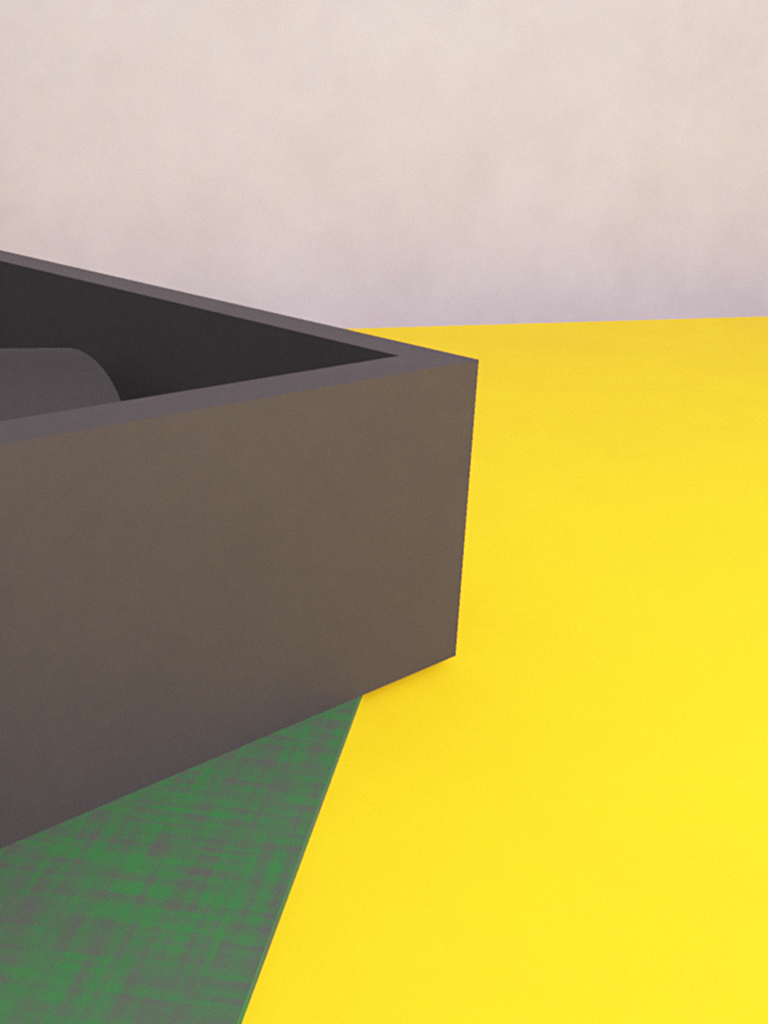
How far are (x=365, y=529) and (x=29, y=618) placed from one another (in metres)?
0.09

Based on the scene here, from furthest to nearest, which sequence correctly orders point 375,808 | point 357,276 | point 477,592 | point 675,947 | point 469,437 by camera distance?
point 357,276, point 477,592, point 469,437, point 375,808, point 675,947

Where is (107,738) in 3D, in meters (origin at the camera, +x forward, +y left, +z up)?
(0.249, 0.052, -0.043)

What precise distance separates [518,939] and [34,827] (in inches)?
3.55

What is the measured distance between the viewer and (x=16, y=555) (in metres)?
0.22

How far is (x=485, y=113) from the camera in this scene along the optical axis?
2.740ft

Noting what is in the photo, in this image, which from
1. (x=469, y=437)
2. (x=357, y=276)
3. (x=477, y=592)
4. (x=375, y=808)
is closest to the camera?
(x=375, y=808)

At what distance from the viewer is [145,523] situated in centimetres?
24.2

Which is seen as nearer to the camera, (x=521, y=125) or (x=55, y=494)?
(x=55, y=494)

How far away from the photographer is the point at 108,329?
0.38m

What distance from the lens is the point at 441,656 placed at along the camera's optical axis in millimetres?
323

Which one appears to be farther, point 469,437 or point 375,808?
point 469,437

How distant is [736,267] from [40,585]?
2.679 ft

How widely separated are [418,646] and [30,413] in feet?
0.37

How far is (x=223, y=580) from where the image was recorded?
26.1 cm

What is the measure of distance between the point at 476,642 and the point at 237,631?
0.305 ft

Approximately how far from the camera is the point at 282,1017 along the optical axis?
20.3 centimetres

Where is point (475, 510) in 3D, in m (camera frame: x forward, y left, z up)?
(0.449, -0.031, 0.001)

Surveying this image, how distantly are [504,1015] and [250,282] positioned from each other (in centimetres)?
64.5

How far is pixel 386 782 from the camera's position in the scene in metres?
0.27

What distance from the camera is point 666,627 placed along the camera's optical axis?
0.36m

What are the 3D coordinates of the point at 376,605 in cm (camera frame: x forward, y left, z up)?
(29.9, 0.2, -2.1)
